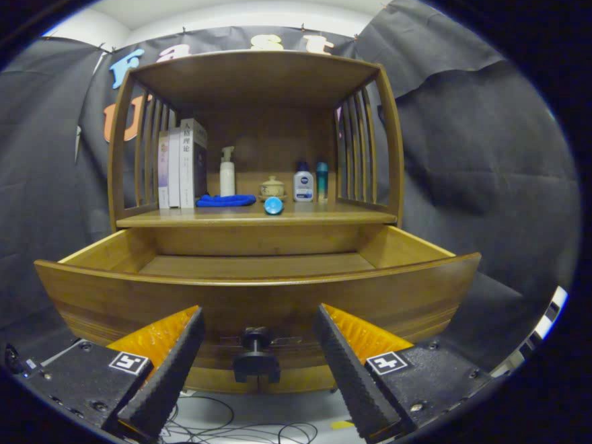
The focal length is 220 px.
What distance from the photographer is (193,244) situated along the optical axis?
1.473 feet

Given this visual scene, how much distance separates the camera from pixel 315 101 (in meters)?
0.58

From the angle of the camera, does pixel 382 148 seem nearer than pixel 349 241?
No

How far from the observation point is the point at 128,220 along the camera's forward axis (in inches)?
12.17

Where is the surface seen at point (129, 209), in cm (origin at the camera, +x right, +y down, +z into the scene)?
(-33.9, -3.2, 34.8)

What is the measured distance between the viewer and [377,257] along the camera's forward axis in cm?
41.6

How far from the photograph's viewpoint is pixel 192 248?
451 millimetres

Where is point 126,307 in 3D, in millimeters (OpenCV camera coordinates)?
(-144, 87, 130)

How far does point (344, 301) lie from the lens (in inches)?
6.41

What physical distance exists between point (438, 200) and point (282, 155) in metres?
0.67

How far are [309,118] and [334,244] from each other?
486 mm

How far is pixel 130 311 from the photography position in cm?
13.2

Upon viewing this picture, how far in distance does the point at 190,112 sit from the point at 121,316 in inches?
28.02

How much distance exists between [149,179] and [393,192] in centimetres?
55.1

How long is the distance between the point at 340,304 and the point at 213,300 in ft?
0.33

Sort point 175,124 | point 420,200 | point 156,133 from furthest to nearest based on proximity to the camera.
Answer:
point 420,200 → point 175,124 → point 156,133

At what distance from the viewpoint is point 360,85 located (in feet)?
1.42

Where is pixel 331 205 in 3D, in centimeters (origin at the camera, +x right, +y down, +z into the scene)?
(9.5, -4.9, 56.1)

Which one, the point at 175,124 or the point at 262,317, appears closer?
the point at 262,317

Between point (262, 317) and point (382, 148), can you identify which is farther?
point (382, 148)

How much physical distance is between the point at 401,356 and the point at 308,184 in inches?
24.65

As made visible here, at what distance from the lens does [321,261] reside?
0.46m

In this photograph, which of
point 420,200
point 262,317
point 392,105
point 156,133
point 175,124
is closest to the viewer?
point 262,317
